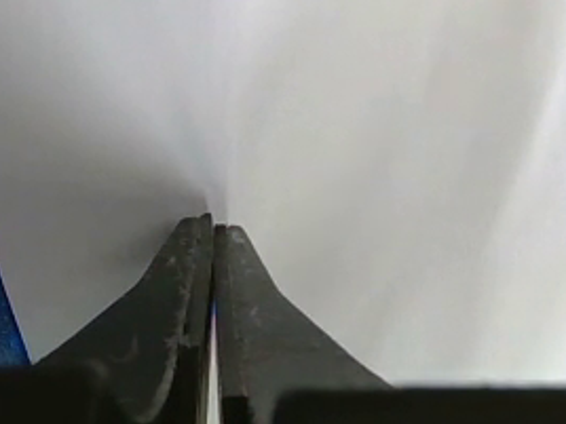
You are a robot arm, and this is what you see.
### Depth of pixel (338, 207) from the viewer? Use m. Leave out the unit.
0.178

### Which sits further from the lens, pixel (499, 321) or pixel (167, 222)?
pixel (499, 321)

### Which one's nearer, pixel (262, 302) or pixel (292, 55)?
pixel (262, 302)

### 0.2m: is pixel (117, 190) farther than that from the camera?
No

